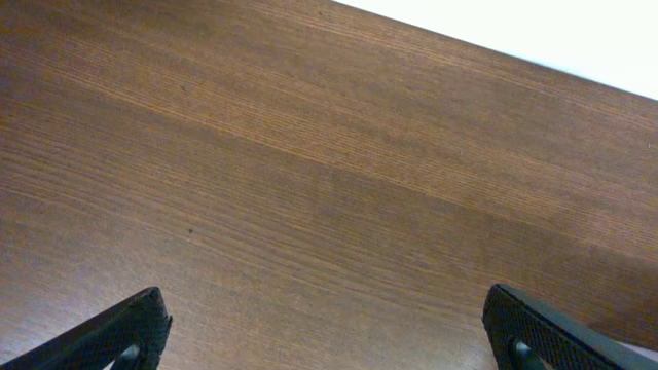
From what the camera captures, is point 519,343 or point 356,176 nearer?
point 519,343

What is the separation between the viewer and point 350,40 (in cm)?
30.9

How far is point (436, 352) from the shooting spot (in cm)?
28.8

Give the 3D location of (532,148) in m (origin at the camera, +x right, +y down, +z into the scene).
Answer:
(0.186, -0.034, 0.304)

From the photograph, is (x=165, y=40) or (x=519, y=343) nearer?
(x=519, y=343)

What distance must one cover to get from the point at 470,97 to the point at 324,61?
139 millimetres

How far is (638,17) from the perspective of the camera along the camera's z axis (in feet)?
0.78

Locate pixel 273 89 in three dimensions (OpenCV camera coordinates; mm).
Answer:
(-51, -87, 304)

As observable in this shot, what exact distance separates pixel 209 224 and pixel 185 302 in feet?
0.23

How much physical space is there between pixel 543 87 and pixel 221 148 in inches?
11.91

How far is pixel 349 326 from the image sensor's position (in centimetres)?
28.8

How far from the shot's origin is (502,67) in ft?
1.02

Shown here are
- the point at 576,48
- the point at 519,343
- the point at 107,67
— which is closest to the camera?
the point at 519,343

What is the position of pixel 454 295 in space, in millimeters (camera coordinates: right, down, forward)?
(110, 97, 292)

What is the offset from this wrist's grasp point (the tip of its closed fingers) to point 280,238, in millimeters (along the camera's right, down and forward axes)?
(-43, 13, 198)

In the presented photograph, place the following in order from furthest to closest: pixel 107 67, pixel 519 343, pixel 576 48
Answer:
pixel 107 67 > pixel 576 48 > pixel 519 343

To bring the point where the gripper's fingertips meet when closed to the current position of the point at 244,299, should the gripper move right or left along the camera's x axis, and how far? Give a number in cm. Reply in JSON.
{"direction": "left", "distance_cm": 7.3}

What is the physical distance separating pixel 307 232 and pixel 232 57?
0.17 m

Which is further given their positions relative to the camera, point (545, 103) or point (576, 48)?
point (545, 103)

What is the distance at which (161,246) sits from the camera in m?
0.29

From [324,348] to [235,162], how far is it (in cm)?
18.0

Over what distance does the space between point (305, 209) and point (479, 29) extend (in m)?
0.22

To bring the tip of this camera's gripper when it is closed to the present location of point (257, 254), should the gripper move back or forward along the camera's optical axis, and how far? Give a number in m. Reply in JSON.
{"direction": "forward", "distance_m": 0.197}

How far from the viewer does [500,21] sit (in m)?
0.28

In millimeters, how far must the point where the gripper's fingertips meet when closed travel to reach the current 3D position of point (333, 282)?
203

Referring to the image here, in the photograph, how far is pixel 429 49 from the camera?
0.31 m

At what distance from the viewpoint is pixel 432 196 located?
0.30 meters
